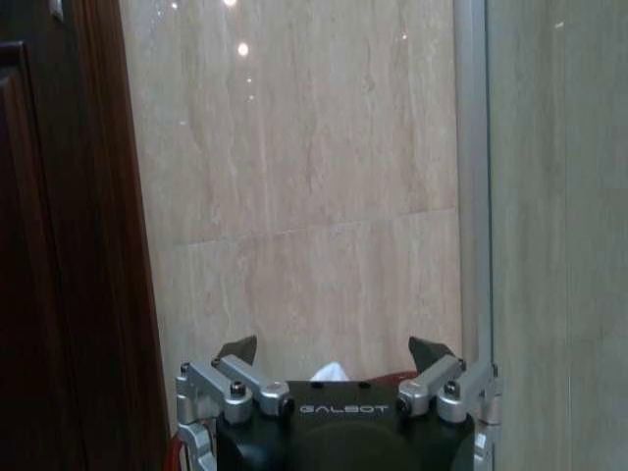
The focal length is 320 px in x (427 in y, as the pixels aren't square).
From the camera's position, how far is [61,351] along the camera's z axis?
554mm

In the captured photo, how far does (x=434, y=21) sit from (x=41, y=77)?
62.4cm

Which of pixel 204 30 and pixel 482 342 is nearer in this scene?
pixel 204 30

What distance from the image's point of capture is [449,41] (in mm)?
486

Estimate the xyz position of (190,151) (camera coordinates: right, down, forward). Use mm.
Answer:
(-181, -92, 452)

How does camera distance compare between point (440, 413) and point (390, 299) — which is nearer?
point (440, 413)

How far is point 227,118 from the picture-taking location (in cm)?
45.4

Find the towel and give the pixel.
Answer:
(332, 371)

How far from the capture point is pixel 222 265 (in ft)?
1.54

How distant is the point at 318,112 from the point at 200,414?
385 mm

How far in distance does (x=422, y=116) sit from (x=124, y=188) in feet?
1.44

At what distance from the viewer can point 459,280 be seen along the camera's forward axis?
52.0cm

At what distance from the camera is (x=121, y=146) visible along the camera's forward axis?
426 millimetres

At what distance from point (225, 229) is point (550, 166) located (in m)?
0.52

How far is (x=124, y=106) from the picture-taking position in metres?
0.42

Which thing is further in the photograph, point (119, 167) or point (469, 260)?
point (469, 260)

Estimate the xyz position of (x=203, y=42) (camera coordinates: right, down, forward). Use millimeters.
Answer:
(-159, -203, 442)

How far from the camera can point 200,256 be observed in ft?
1.53
